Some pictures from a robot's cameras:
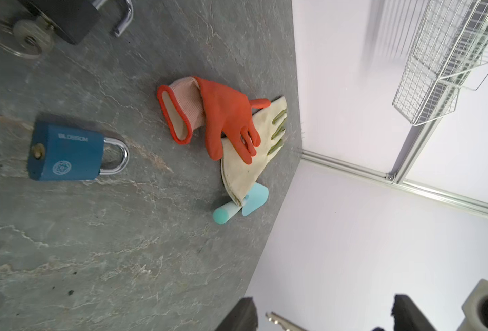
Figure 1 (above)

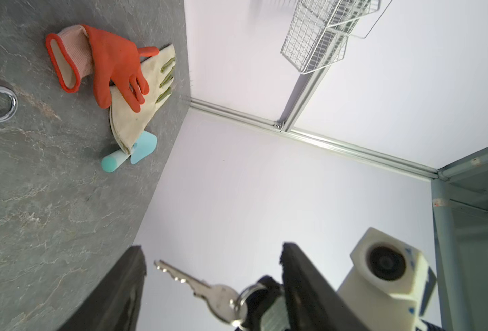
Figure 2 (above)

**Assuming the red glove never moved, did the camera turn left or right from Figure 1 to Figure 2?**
Right

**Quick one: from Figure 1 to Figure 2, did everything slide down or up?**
Up

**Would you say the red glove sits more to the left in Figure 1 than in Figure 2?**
No

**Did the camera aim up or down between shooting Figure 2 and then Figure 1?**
Up

